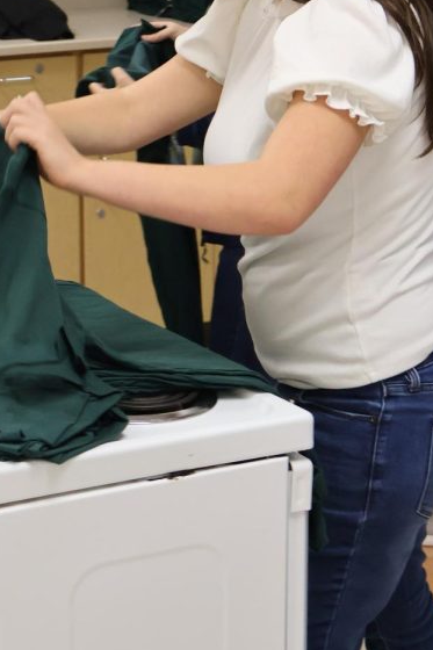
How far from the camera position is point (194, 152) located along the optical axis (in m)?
2.53

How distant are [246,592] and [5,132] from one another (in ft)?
1.70

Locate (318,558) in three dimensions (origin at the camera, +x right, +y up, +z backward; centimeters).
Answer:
(11, -26, -179)

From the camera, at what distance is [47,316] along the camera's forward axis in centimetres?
150

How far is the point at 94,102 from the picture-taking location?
1872 mm

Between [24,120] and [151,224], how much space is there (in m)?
0.72

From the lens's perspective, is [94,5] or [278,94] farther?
[94,5]

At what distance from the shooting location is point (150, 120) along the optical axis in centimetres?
191

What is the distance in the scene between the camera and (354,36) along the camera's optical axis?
1552 millimetres

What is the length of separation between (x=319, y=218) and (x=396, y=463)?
11.3 inches

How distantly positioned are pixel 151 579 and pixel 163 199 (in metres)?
0.36

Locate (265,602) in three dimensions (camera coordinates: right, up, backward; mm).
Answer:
(48, -276, -1599)

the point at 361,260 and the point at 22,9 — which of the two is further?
the point at 22,9

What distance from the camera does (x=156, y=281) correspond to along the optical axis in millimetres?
2275

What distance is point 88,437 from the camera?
57.8 inches

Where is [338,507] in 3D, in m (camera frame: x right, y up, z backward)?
(0.13, -0.20, -1.77)

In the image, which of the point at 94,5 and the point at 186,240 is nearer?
the point at 186,240

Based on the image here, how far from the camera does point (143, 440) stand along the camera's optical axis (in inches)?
59.1

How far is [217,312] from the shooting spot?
2119mm

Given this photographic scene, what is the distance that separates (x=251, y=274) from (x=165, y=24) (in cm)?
76

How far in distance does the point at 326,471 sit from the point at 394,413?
103mm

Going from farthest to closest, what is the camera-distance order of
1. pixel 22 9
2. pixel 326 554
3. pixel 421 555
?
pixel 22 9, pixel 421 555, pixel 326 554

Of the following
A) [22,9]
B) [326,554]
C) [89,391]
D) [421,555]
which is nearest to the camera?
[89,391]
